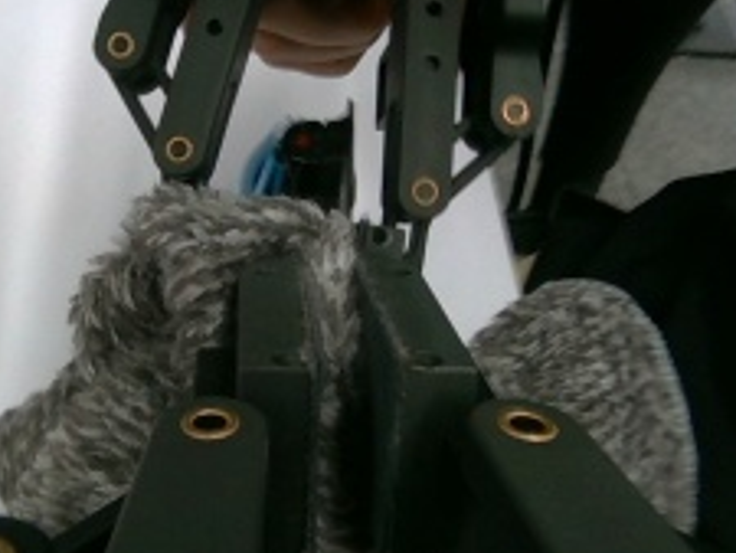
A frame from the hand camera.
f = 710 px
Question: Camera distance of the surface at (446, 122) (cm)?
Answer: 14cm

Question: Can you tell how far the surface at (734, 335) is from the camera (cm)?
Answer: 37cm

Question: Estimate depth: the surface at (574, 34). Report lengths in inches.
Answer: 18in

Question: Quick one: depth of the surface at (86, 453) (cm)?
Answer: 9cm

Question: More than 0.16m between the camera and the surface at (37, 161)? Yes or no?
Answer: yes

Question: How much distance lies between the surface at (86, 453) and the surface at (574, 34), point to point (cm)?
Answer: 44cm

